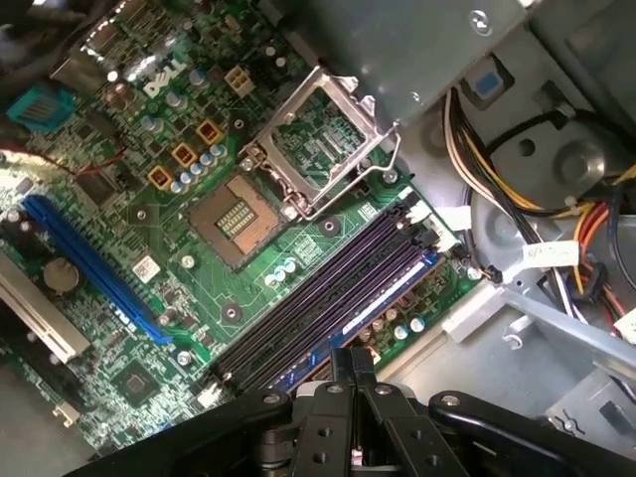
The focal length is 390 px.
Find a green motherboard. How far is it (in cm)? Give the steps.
Pixel: (140, 171)
Edges: (63, 313), (298, 56)
Apparent span = sqrt((298 - 63)^2 + (313 - 56)^2) = 348 px
Actual span ≈ 19.9 cm
Distance = focal length * actual span / apparent span = 390 * 19.9 / 348 = 22.3 cm
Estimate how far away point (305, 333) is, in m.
0.22
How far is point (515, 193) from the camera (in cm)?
21.7
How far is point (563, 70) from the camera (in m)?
0.22
